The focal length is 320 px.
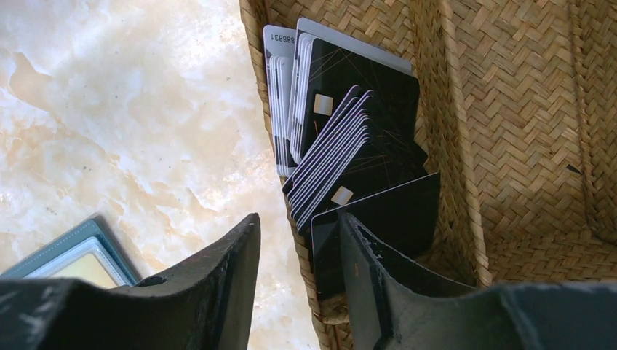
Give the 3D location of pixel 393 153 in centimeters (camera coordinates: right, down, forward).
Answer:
(4.3, -1.2, 15.7)

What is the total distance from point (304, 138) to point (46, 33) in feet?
0.683

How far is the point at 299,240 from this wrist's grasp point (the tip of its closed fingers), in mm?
9

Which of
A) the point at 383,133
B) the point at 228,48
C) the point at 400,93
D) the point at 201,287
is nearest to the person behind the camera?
the point at 201,287

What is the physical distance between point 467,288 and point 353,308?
0.057 metres

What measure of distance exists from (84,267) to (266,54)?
20.1cm

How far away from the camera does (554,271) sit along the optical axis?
163 millimetres

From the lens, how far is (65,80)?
0.708 feet

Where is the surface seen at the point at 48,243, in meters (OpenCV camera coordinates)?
(-0.198, 0.051, 0.236)

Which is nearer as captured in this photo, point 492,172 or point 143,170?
point 492,172

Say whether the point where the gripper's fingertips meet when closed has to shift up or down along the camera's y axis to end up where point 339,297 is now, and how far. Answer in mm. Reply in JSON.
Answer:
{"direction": "down", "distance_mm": 40}

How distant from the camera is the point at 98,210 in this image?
22.8cm

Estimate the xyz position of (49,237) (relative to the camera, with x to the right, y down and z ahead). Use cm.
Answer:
(-19.6, 4.6, 23.5)

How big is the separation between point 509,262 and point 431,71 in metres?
0.119

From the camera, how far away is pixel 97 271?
22.0cm

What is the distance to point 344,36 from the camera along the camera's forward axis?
150mm

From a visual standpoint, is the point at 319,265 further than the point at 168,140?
No

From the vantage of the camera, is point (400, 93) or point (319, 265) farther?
point (400, 93)

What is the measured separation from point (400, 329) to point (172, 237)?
0.201 meters

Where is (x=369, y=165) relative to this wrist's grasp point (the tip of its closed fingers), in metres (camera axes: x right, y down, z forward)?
(0.033, -0.026, 0.001)

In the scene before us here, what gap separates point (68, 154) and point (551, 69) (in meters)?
0.321

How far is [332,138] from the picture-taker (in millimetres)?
141

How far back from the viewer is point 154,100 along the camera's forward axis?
0.211 m

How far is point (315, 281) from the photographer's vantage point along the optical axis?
0.507ft

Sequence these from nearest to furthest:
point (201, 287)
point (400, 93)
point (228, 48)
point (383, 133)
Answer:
point (201, 287) → point (383, 133) → point (400, 93) → point (228, 48)

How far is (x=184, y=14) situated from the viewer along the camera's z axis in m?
0.201

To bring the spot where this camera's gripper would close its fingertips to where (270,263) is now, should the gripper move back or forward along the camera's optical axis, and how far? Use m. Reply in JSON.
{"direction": "forward", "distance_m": 0.070}
